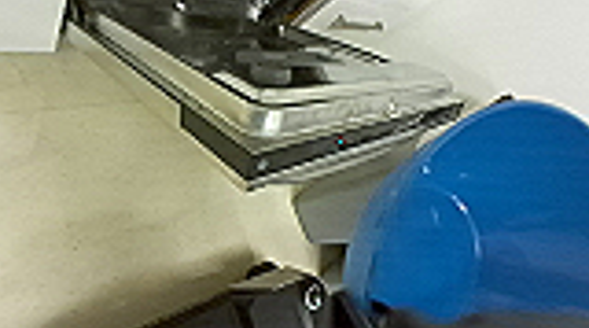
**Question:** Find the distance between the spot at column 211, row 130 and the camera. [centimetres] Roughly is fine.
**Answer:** 39

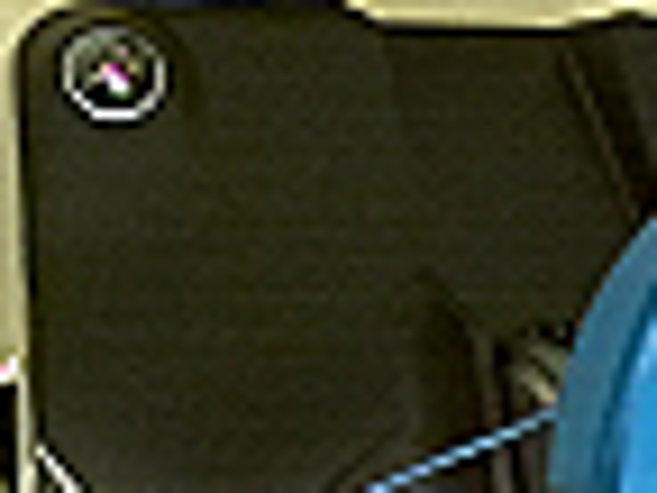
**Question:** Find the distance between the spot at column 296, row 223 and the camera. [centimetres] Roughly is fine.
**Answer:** 49

